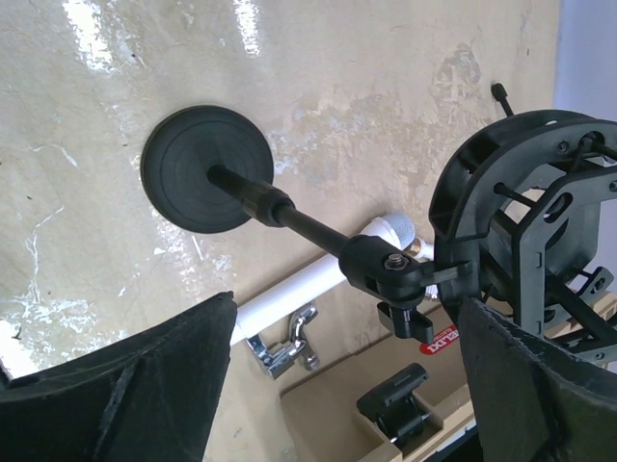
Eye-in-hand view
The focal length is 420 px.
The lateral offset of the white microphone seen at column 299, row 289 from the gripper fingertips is 6 centimeters left.
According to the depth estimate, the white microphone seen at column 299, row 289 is 42 centimeters from the camera.
